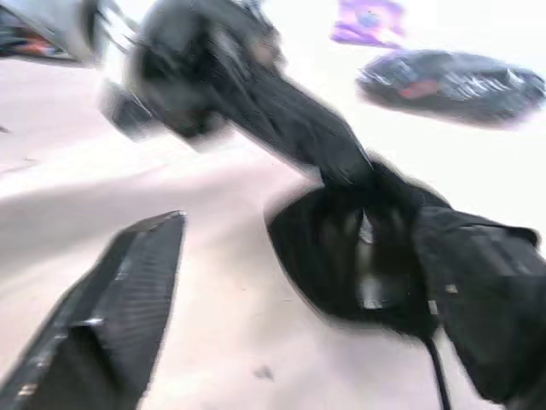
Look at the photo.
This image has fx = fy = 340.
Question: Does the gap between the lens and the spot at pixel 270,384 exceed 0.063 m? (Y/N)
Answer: Y.

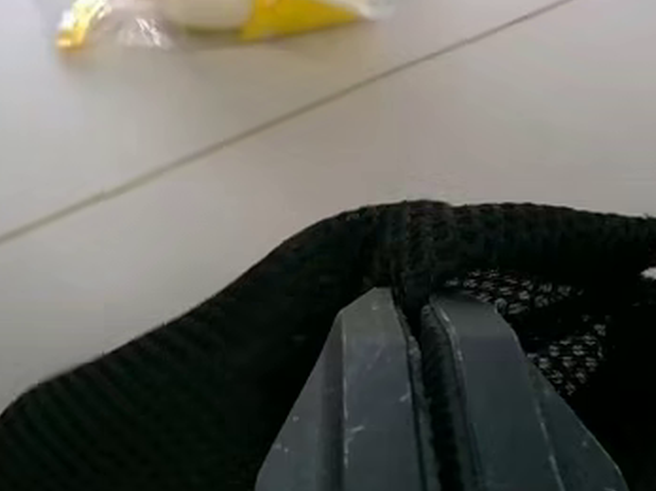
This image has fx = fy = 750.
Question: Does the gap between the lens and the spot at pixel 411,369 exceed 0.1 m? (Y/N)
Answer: N.

